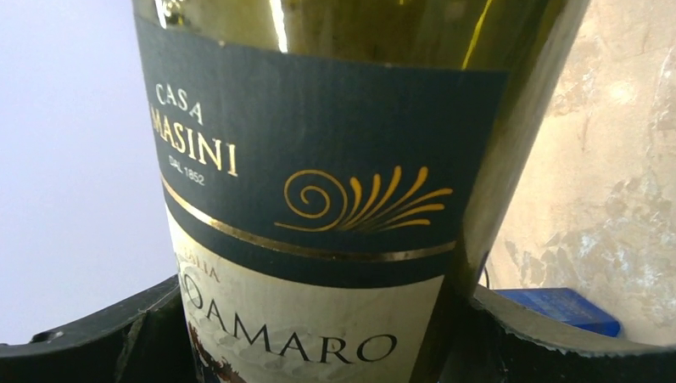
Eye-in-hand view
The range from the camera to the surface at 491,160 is 6.3 centimetres.
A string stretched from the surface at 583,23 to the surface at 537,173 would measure 16.2 centimetres.
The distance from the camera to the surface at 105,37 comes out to 64.5 centimetres.
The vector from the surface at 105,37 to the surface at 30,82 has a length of 14.0 centimetres.
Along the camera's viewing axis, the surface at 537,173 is 41.0 centimetres out.
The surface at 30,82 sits 59.5 centimetres from the camera.
